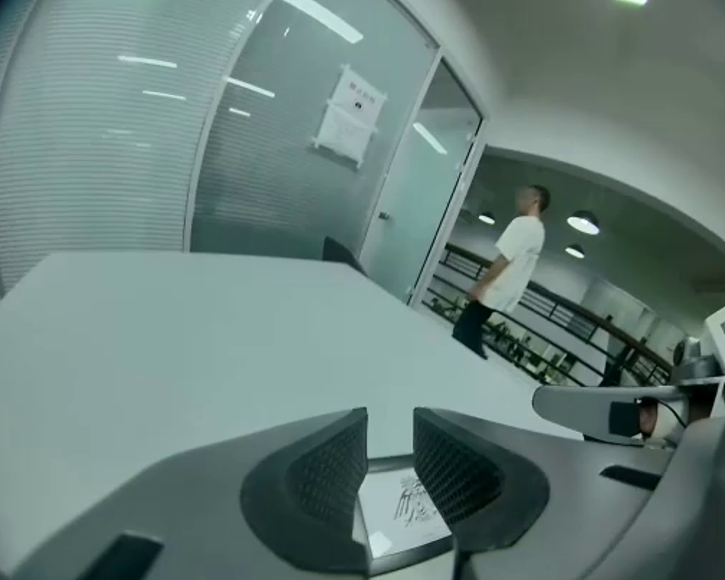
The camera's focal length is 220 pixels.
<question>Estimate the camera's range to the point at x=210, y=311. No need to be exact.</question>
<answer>386 mm</answer>
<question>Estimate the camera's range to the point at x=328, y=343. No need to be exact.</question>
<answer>416 mm</answer>
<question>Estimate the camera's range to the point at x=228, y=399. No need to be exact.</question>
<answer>241 mm</answer>
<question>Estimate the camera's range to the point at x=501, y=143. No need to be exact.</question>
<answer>1857 mm</answer>
